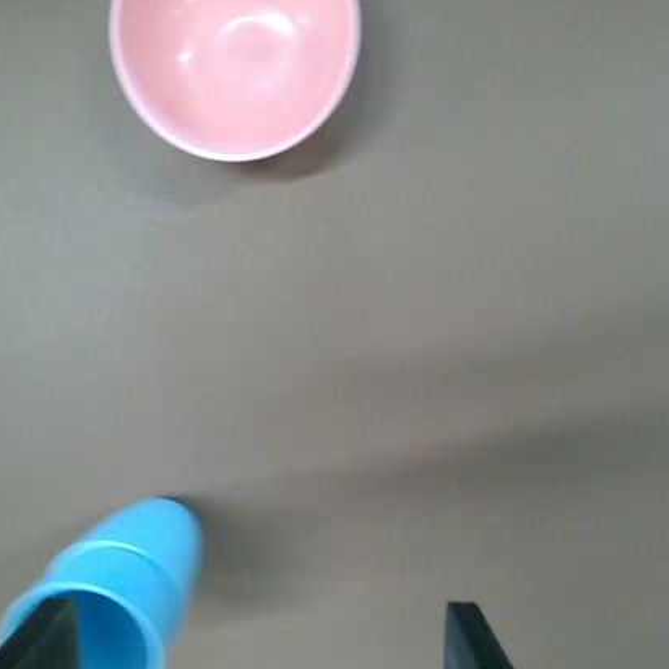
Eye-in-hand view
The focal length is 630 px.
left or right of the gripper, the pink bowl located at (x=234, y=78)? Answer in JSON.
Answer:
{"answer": "left"}
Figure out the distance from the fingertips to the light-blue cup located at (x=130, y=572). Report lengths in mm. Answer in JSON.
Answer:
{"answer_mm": 187}
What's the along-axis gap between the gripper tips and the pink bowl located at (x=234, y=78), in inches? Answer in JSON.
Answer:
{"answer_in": 9.7}
